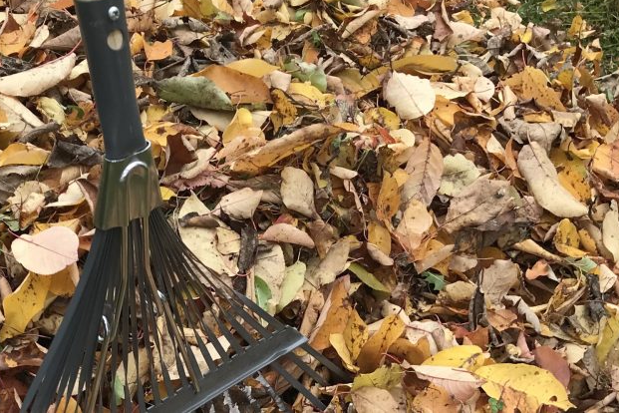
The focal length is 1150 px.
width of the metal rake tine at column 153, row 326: 0.3 inches
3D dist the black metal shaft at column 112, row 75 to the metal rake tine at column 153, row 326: 9.1 inches
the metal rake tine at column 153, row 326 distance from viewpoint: 39.7 inches
